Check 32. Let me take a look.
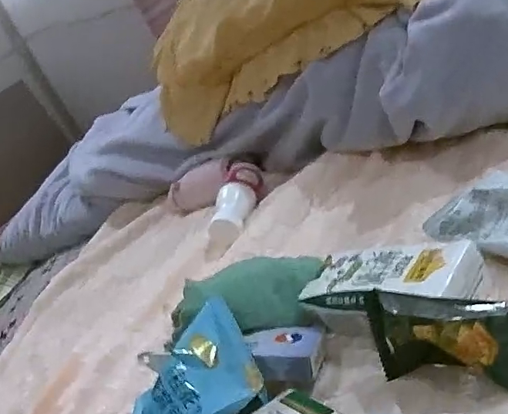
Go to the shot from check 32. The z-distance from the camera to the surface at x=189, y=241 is 0.61 meters.
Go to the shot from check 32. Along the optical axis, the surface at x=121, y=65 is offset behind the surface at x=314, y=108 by 1.46 meters.
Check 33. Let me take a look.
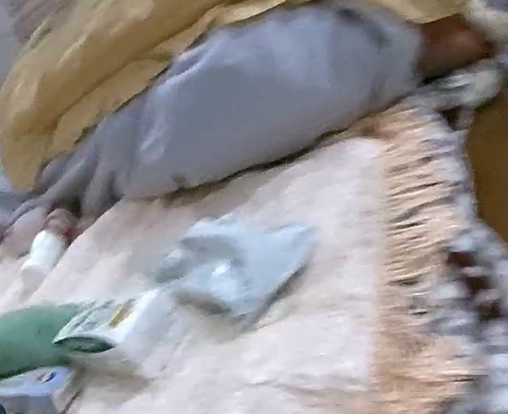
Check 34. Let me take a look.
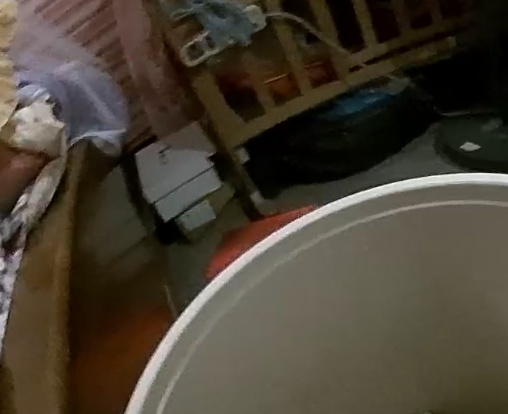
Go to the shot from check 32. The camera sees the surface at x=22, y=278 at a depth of 1.34 meters.
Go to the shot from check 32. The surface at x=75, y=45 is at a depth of 2.00 meters.
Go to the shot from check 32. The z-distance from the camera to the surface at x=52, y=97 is 2.15 meters.
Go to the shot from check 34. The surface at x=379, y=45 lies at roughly 1.04 meters from the camera.
